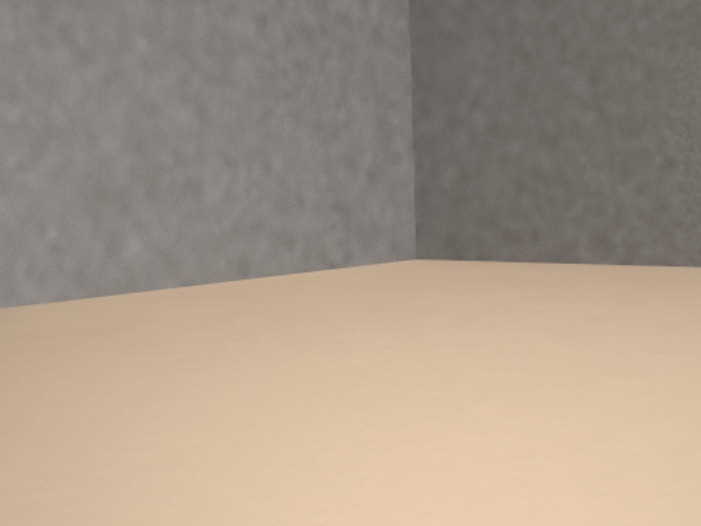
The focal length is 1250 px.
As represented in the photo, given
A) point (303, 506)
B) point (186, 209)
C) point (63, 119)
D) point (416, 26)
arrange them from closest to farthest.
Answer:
point (303, 506) → point (63, 119) → point (186, 209) → point (416, 26)

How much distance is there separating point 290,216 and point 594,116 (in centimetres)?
131

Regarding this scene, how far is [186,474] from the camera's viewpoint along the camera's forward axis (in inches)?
72.4

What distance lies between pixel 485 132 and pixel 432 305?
179cm

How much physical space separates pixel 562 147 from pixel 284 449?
3.49m

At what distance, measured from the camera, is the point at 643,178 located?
500 centimetres

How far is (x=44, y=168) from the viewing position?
4.28 m

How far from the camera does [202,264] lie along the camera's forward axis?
4.83 meters

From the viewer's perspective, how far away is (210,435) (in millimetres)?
2096

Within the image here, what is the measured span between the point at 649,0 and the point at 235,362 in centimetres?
280

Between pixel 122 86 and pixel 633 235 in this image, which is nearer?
pixel 122 86

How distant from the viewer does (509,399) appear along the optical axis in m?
2.31

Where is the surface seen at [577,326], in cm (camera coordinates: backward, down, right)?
(-325, 15, 57)

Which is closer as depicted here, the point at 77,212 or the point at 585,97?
the point at 77,212

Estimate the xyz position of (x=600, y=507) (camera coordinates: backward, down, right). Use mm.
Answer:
(-1586, 282, 298)

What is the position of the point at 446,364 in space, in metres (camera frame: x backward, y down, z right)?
(-2.72, 0.20, 0.20)

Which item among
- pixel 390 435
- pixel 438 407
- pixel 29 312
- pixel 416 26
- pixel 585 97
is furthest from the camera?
pixel 416 26

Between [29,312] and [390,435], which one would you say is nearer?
[390,435]

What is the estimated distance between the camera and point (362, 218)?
5.52 meters

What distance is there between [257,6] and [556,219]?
153cm

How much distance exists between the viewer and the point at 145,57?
457 cm

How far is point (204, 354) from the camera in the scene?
300 centimetres

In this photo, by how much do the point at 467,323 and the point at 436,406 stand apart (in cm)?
114
